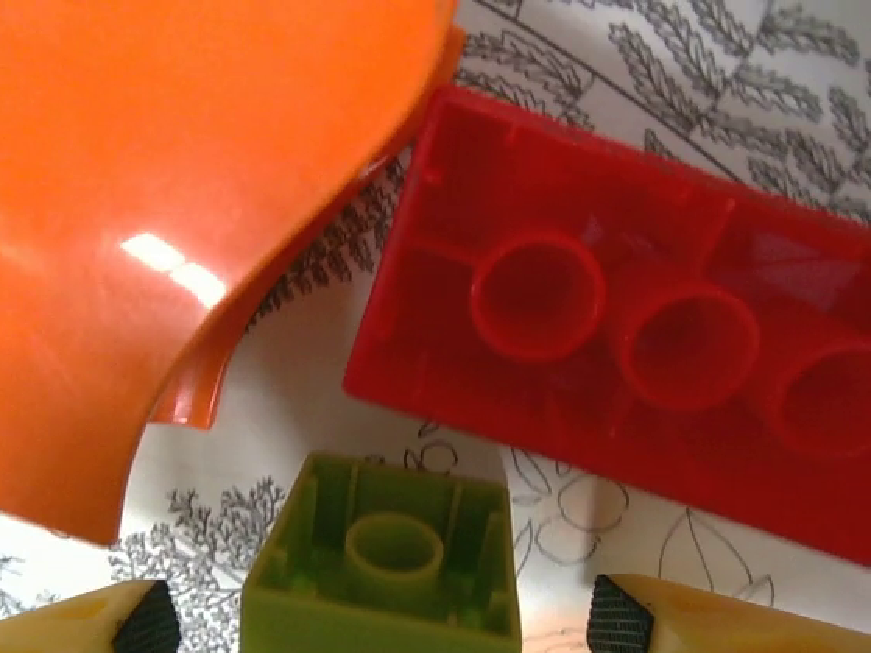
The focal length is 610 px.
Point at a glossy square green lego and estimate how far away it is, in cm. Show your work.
Pixel: (380, 627)
Edges: (250, 576), (519, 623)
Apparent span = sqrt((519 - 250)**2 + (623 - 576)**2) = 273 px
Physical span ~ 3.1 cm
Distance from the camera = focal length * physical span / apparent span = 610 * 3.1 / 273 = 6.9 cm
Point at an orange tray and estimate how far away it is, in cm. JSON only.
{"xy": [159, 148], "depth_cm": 5.0}
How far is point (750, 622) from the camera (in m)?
0.07
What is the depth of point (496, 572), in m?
0.08
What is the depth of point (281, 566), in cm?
7.4
